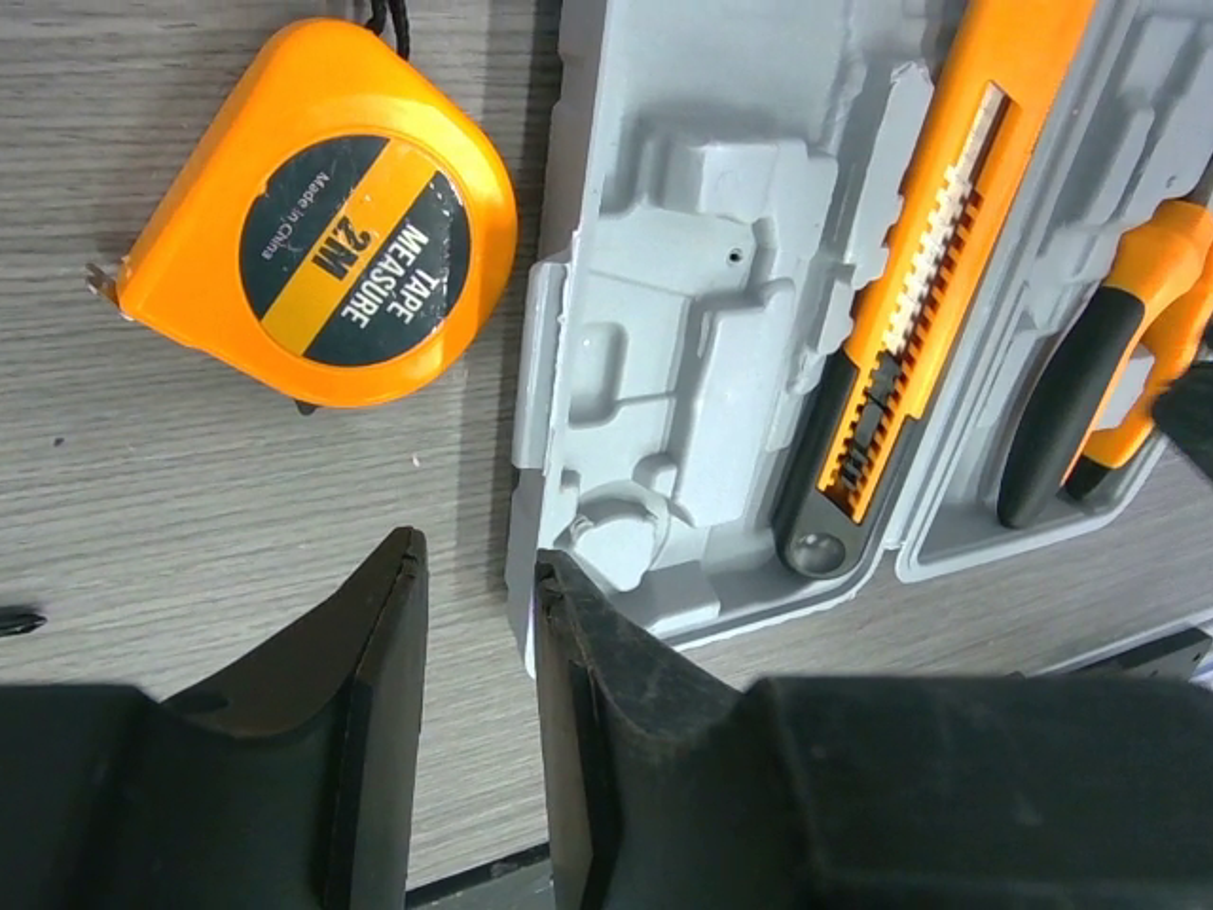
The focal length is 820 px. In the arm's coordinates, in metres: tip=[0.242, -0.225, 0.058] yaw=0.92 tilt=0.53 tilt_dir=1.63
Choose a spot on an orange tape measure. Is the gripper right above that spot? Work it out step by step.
Orange tape measure: pixel (323, 256)
Where the gripper would land: (392, 439)
Gap right in the image ~ -0.016 m
Gap up in the image ~ 0.051 m
Image right, in the arm's axes = (cos(yaw), sin(yaw)) = (cos(0.92), sin(0.92)) = (0.606, 0.796)
Image up, in the arm's axes = (-sin(yaw), cos(yaw)) = (-0.796, 0.606)
Move = gap right * image right + gap up * image up = -0.016 * (0.606, 0.796) + 0.051 * (-0.796, 0.606) = (-0.050, 0.018) m
Target = tip + move = (0.242, -0.225) + (-0.050, 0.018) = (0.192, -0.207) m
Distance to move = sqrt((-0.050)**2 + 0.018**2) = 0.053 m
Lined up (within 0.02 m)? 0.053 >= 0.02, so no
